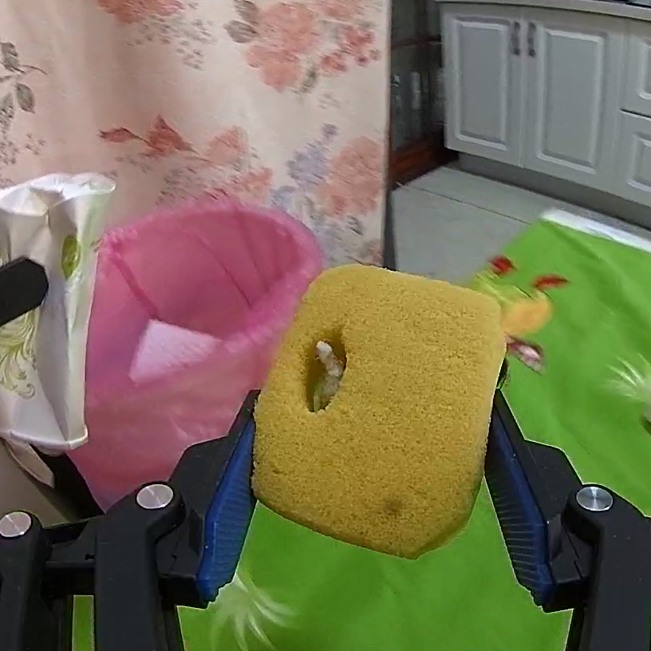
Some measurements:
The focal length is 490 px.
Query: Would you mind estimating how wide the yellow sponge near [380, 471] is? No need to be exact.
Result: Close to 5 cm.
Query: Work out how far the pink bin near [199, 286] is from the camera's viewpoint. No need to be exact.
Result: Roughly 44 cm.
Query: Tell me the distance from the viewpoint to the yellow sponge near [380, 471]. No need to be exact.
Result: Close to 10 cm.
